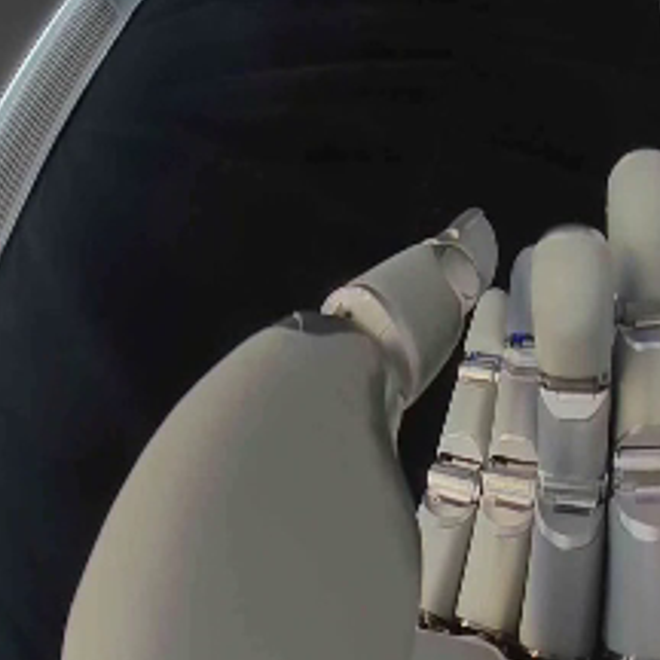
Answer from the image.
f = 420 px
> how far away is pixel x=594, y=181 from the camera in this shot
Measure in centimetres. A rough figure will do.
60
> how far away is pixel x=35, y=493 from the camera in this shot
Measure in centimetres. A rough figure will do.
82
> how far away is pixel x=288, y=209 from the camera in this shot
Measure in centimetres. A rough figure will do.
80
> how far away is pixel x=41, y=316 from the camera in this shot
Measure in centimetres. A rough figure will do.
101
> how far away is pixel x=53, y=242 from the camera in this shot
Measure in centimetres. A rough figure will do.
110
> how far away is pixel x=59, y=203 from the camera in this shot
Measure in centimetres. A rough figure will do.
116
